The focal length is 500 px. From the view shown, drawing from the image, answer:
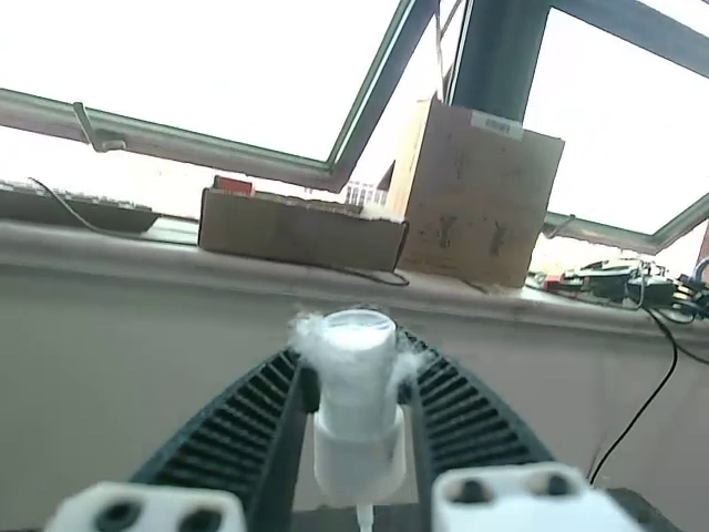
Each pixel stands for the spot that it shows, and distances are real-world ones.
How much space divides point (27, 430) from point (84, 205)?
0.647 feet

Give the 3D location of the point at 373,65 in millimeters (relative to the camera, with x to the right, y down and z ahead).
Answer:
(23, -237, 588)

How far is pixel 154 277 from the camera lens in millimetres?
408

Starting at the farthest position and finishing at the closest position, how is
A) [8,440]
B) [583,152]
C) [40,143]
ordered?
[583,152]
[40,143]
[8,440]

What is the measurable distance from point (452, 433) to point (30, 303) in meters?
0.412

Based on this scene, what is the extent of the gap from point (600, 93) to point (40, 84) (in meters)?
0.729

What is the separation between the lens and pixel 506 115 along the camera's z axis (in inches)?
21.90

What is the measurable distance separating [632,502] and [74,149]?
86.5 cm

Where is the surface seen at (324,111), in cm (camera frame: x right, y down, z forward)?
(-3.8, -20.0, 64.1)

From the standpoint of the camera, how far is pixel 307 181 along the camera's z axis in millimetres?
662

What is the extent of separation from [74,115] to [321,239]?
369 mm

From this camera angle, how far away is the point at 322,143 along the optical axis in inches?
26.65

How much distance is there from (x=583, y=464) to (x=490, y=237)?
0.355m

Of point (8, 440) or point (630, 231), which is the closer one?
point (8, 440)

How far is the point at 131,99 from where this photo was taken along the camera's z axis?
1.969 ft

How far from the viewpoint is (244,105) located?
0.623 metres

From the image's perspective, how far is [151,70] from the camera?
578 millimetres

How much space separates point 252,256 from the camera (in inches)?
16.77

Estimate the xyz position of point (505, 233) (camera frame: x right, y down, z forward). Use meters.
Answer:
(0.167, -0.038, 0.550)

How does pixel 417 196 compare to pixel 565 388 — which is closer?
pixel 417 196

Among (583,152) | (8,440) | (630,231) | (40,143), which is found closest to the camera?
(8,440)

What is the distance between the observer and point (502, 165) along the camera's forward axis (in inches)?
20.79

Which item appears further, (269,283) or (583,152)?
(583,152)
